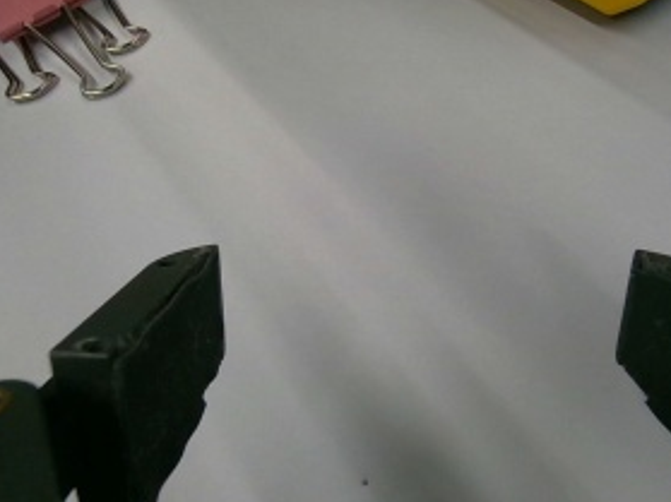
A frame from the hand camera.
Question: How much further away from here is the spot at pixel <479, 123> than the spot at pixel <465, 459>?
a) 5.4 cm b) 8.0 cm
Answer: a

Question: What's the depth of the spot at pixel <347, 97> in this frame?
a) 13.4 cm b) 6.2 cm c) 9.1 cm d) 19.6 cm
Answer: d

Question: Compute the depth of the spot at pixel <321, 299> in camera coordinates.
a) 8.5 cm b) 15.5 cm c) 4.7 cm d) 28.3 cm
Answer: b

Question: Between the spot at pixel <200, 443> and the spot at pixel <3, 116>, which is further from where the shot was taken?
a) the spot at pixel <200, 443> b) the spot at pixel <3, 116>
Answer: b

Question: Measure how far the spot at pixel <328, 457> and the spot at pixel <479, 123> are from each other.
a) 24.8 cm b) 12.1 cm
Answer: b

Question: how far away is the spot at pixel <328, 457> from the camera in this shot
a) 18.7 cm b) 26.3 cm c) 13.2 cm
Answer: c

